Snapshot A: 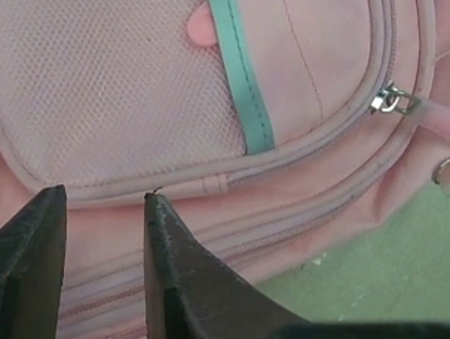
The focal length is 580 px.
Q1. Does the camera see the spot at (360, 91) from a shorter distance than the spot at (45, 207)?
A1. No.

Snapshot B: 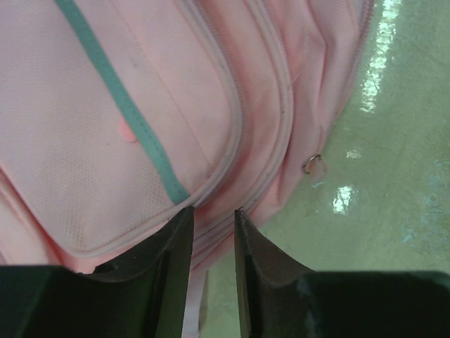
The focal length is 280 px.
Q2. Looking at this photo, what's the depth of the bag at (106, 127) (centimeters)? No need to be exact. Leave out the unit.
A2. 16

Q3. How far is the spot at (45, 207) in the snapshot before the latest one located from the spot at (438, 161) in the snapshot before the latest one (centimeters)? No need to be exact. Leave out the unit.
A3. 15

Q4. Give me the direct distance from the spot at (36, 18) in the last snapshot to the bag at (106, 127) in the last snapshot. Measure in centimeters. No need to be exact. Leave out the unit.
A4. 7

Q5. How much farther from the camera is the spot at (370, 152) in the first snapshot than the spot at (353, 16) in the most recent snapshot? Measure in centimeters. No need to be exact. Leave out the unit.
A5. 8

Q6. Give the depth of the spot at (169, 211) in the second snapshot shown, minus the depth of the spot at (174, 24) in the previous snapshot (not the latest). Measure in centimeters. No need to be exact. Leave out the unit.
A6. -5

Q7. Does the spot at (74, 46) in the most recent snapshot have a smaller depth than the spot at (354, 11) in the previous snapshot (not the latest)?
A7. Yes.

